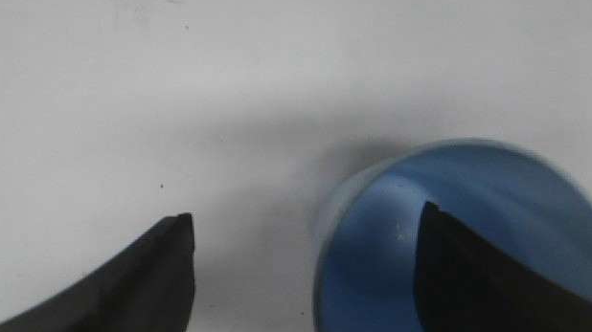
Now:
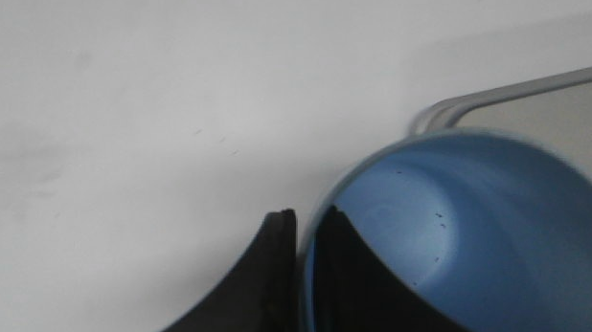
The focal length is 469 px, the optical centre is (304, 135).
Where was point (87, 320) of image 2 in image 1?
[213, 157]
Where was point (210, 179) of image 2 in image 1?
[372, 17]
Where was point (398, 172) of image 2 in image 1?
moved
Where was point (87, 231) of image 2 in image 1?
[223, 53]
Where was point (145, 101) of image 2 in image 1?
out of view
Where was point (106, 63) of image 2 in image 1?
out of view
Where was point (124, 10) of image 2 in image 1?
out of view
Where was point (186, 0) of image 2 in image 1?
out of view
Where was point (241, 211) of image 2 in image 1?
[405, 64]
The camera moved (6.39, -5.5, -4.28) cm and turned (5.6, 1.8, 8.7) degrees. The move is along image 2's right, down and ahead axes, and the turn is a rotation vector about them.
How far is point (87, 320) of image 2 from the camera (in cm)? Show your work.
Match in image 1: (213, 157)
Lens distortion: small
With the camera's turn undone = (213, 157) rotated by (-5.6, -1.8, -8.7) degrees = (205, 218)
Parallax in x = 205 − 87 = 118 px
Pixels from centre = 205 − 304 = -99 px
Depth = (focal length × move right − pixels from centre × move ahead) / parallax = (469 × 6.39 − (-99) × (-4.28)) / 118 = (2996.91 − 423.72) / 118 = 2573.19 / 118 = 21.8 cm
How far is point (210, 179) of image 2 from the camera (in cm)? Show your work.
Match in image 1: (372, 17)
Lens distortion: small
With the camera's turn undone = (372, 17) rotated by (-5.6, -1.8, -8.7) degrees = (341, 57)
Parallax in x = 341 − 210 = 131 px
Pixels from centre = 341 − 304 = 37 px
Depth = (focal length × move right − pixels from centre × move ahead) / parallax = (469 × 6.39 − 37 × (-4.28)) / 131 = (2996.91 − (-158.36)) / 131 = 3155.27 / 131 = 24.1 cm
